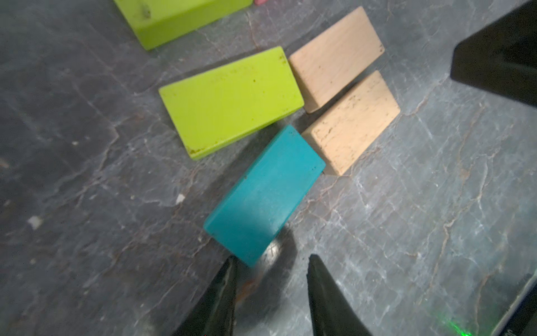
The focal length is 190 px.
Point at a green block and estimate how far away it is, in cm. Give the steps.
Position in the image: (224, 103)
Endpoints: (174, 125), (293, 76)
Span in pixels = √((293 − 174)² + (125 − 76)²) = 129 px
Actual span ≈ 6.0 cm
Depth = focal length × actual span ÷ span in pixels = 190 × 6.0 ÷ 129 = 8.8 cm
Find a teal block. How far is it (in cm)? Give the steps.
Position in the image: (249, 217)
Endpoints: (225, 247), (309, 146)
Span in pixels = √((309 − 225)² + (247 − 146)²) = 131 px
Actual span ≈ 6.0 cm
Depth = focal length × actual span ÷ span in pixels = 190 × 6.0 ÷ 131 = 8.7 cm
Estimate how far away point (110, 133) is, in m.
0.082
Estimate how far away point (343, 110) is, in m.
0.106
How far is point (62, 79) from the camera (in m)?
0.077
